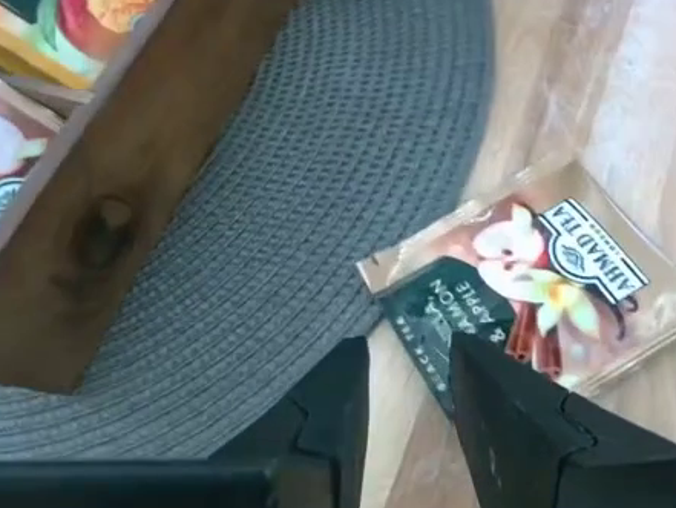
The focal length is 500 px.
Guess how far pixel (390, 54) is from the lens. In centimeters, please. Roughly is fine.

~19 cm.

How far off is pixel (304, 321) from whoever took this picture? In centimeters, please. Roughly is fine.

~17 cm.

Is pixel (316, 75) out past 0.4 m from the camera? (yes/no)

No.

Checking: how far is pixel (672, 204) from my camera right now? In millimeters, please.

~143 mm.

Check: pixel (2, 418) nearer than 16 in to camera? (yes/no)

Yes.

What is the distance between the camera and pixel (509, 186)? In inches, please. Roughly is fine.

~6 in.

